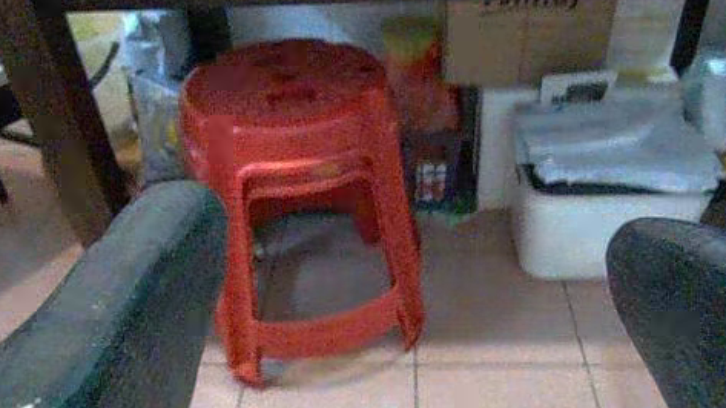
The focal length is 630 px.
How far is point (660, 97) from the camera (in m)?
1.18
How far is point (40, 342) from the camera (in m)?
0.06
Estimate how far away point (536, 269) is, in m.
1.19
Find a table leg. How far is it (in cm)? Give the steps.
Position in the image: (31, 36)
Opposite edges: (18, 99), (83, 71)
Span in pixels = √((83 − 18)² + (99 − 71)²) = 71 px
True span ≈ 8.4 cm
Depth = focal length × true span ÷ span in pixels = 630 × 8.4 ÷ 71 = 74.5 cm
